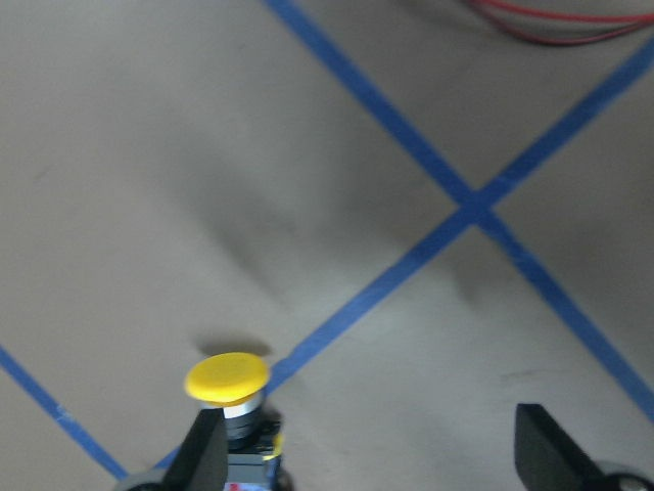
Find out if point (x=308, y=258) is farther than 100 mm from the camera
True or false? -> True
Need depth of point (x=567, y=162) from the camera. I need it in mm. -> Around 213 mm
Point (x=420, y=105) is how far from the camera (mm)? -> Around 215 mm
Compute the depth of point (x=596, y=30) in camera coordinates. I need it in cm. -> Around 20.3 cm
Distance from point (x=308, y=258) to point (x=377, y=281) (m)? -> Around 0.036 m
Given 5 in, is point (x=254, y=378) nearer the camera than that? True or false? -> False
